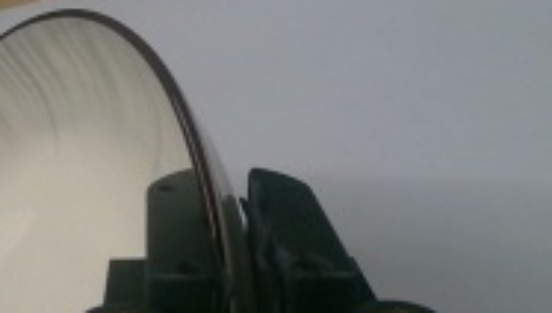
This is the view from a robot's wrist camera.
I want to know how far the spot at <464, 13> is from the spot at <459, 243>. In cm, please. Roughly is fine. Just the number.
12
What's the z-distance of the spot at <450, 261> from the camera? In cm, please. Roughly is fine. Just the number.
24
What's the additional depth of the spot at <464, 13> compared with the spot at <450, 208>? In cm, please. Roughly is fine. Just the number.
6
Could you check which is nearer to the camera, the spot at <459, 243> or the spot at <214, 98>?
spot at <459, 243>
